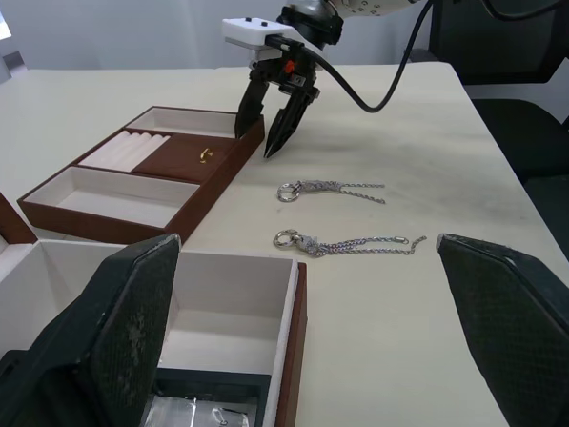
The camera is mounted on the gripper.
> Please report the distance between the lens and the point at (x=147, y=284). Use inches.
Close to 3.0 in.
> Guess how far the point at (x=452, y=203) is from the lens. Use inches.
Roughly 12.7 in from the viewpoint.
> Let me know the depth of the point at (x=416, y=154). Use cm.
About 39.2 cm from the camera.
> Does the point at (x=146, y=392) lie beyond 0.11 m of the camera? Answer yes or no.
No
